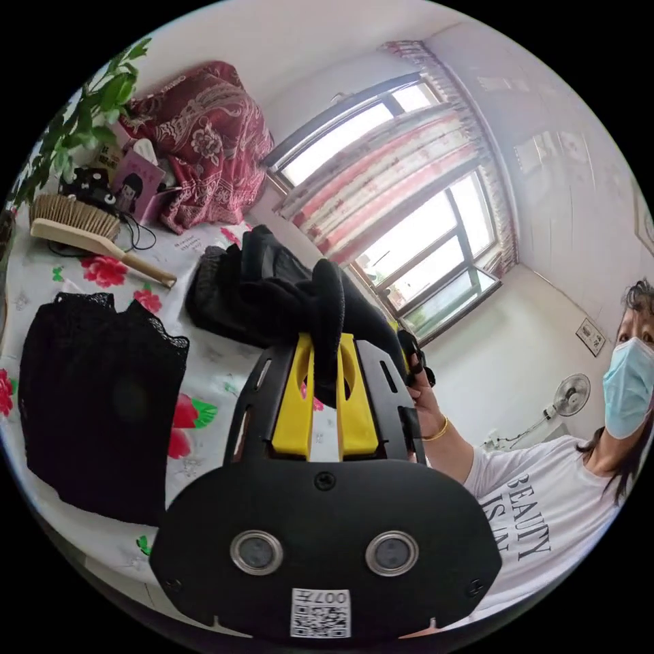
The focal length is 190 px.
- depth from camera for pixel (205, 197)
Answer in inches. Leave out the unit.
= 24.0
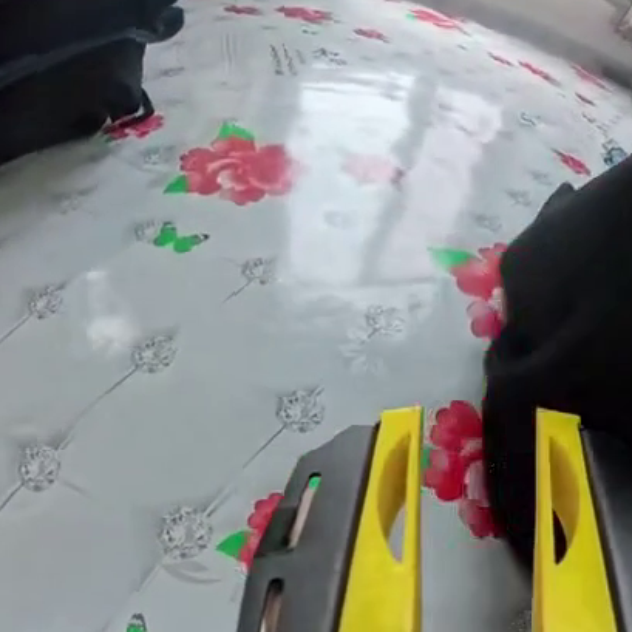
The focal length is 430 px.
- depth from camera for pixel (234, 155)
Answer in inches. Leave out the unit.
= 23.6
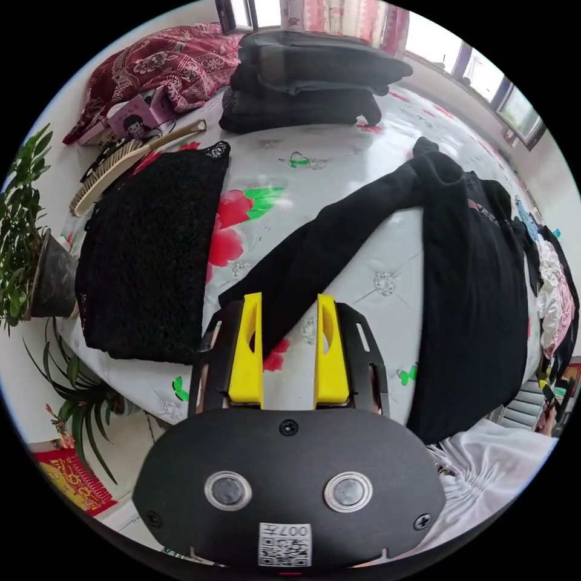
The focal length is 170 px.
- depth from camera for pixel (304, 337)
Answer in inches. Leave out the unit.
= 9.1
